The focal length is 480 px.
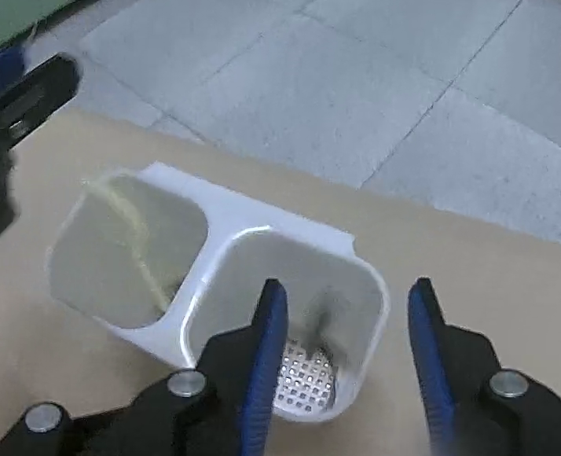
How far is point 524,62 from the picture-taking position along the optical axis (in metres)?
1.10

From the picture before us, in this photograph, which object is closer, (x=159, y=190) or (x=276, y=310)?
(x=276, y=310)

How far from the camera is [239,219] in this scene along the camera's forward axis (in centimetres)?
20.5

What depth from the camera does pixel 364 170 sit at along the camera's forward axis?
96.4 centimetres

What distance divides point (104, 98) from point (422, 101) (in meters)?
0.78

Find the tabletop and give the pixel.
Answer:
(503, 291)

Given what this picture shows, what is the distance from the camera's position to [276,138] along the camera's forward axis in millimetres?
1024

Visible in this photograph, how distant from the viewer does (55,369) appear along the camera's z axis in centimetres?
29.7

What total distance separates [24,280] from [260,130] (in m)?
0.77

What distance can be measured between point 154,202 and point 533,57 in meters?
1.23

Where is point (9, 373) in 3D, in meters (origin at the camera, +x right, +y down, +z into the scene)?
(-0.196, 0.107, 0.296)

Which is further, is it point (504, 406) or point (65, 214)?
point (65, 214)

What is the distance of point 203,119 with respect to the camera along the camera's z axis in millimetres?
1069

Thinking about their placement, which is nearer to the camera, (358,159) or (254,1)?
(358,159)

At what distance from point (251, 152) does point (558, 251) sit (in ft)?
2.53

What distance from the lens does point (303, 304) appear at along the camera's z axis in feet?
0.70

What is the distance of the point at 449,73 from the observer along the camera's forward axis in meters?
1.09

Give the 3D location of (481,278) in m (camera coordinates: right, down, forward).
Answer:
(0.134, 0.036, 0.305)
